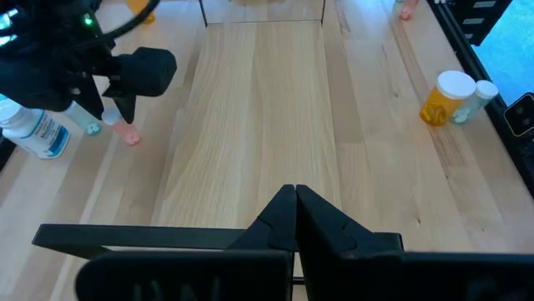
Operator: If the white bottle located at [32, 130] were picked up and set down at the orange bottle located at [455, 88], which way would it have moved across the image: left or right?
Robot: Right.
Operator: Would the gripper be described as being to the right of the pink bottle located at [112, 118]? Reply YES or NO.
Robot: YES.
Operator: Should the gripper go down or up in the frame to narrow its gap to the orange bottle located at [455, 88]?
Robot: Up.
